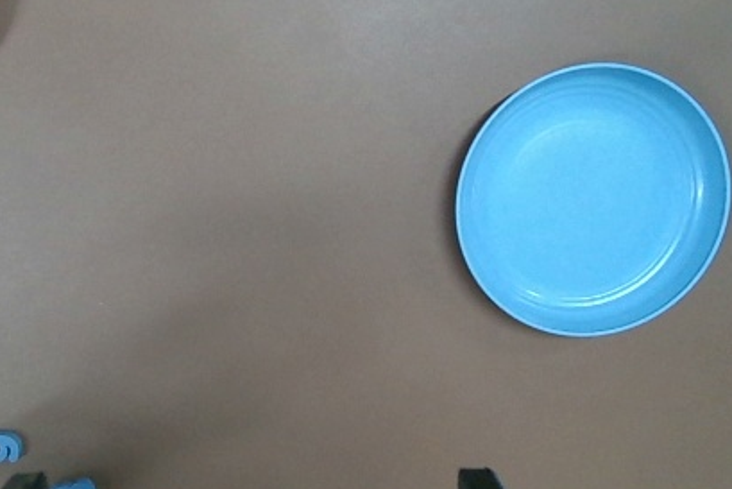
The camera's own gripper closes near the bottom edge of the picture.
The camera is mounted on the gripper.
To touch the blue plate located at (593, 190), the robot must shift its gripper 9.1 in to the right, 1.8 in up and 13.9 in forward.
